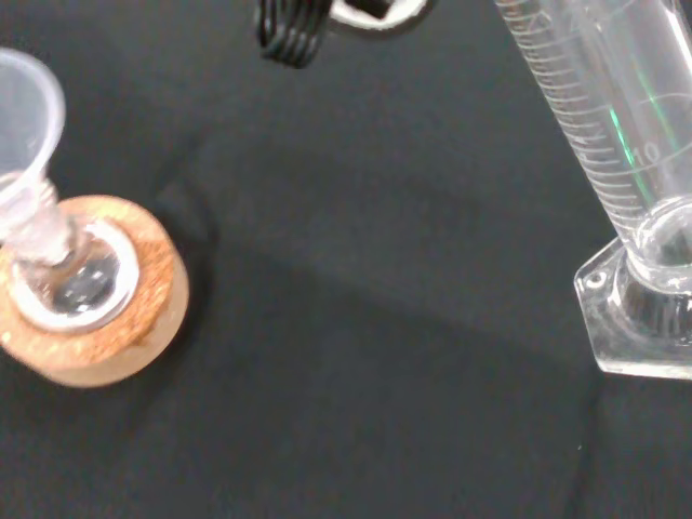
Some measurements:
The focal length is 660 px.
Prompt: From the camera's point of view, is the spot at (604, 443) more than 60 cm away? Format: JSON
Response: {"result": false}

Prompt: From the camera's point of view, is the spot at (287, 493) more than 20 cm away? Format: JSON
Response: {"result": true}

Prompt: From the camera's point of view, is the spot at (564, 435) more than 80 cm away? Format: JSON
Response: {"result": false}

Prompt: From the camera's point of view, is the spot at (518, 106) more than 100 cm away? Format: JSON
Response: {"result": false}

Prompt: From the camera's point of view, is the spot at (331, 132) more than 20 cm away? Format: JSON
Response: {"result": true}

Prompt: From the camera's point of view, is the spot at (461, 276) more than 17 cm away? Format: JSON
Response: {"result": true}

